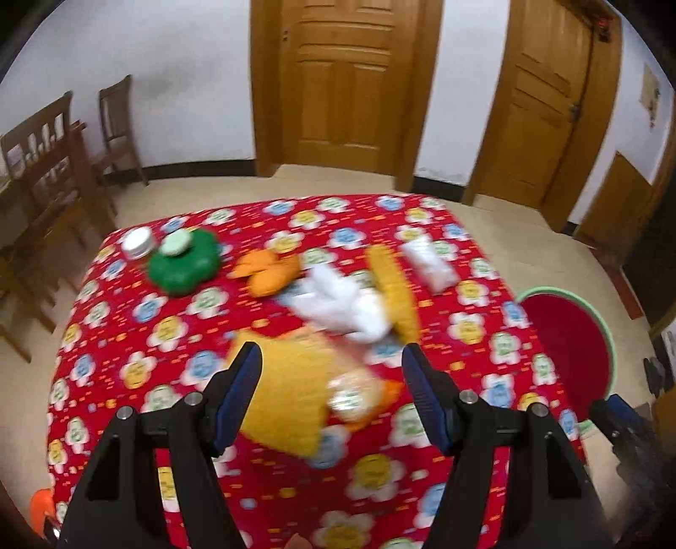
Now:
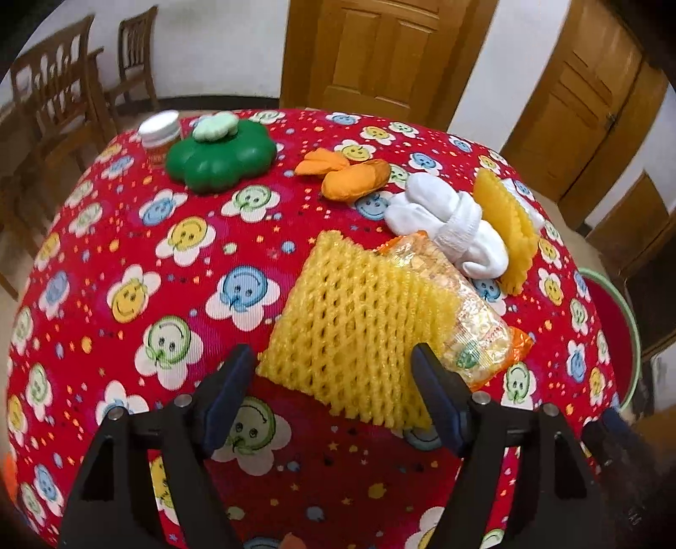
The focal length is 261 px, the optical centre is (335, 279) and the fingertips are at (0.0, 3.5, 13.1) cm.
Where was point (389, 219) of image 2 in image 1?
[296, 306]
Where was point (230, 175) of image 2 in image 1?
[190, 283]
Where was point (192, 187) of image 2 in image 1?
[167, 292]
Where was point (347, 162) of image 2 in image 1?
[274, 259]
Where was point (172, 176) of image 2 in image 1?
[152, 283]
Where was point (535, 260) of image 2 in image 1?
[449, 307]
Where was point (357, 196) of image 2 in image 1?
[273, 291]
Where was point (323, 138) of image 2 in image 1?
[261, 234]
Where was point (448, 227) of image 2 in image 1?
[330, 310]
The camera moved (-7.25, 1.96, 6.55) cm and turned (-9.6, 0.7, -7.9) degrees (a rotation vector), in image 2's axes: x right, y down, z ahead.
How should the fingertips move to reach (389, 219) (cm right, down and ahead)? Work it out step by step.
Same point in image 1: (296, 306)
Lens distortion: small
Without the rotation = (296, 306) rotated by (9.6, -0.7, 7.9) degrees = (292, 256)
Parallax in x = 292 - 389 = -97 px
Pixels from centre = 292 - 335 = -43 px
Depth = (focal length × move right - pixels from centre × move ahead) / parallax = (261 × (-7.25) - (-43) × 6.55) / (-97) = (-1892.25 - (-281.65)) / (-97) = -1610.6 / (-97) = 16.6 cm
Right of the camera ≈ 3.6 cm
Down from the camera ≈ -4.0 cm
From the fingertips = (right, down, depth) - fingertips = (3.6, -4.0, 16.6) - (0.0, 3.5, 13.1) = (3.6, -7.5, 3.5) cm
If I closed now, would that point be between the fingertips? no
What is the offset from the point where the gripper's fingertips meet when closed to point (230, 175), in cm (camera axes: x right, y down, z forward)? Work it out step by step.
Same point in image 1: (190, 283)
Lens distortion: too large to triangulate
Estimated depth ≈ 16.8 cm
Right of the camera ≈ -7.6 cm
Down from the camera ≈ -7.5 cm
From the fingertips = (right, down, depth) - fingertips = (-7.6, -7.5, 16.8) - (0.0, 3.5, 13.1) = (-7.6, -11.0, 3.7) cm
If I closed now, would that point be between the fingertips? no
